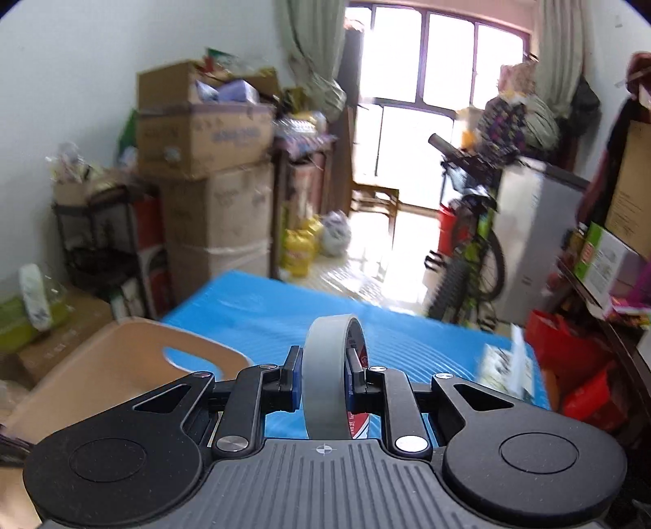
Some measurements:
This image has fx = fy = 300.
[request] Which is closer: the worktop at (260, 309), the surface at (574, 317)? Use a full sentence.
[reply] Looking at the worktop at (260, 309) and the surface at (574, 317), the camera sits closer to the worktop at (260, 309).
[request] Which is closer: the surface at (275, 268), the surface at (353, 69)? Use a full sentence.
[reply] Looking at the surface at (275, 268) and the surface at (353, 69), the camera sits closer to the surface at (275, 268).
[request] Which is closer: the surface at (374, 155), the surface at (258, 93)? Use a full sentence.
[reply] Looking at the surface at (374, 155) and the surface at (258, 93), the camera sits closer to the surface at (258, 93).
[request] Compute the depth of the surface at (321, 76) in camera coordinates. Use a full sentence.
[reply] Seen from the camera, the surface at (321, 76) lies at a depth of 156 cm.
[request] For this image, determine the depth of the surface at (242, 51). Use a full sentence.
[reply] The z-distance from the camera to the surface at (242, 51) is 150 cm.
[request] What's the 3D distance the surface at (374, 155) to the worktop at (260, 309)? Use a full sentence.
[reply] The 3D distance between the surface at (374, 155) and the worktop at (260, 309) comes to 276 cm.
